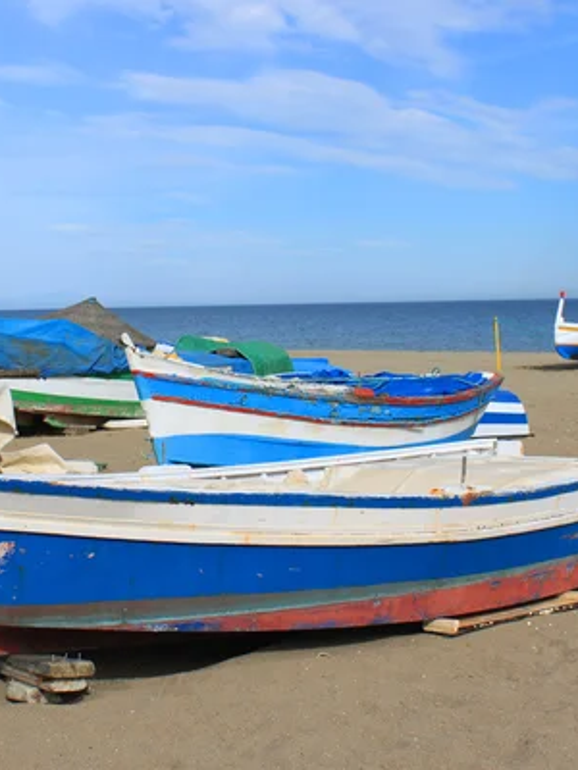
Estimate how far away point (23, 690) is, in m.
5.352
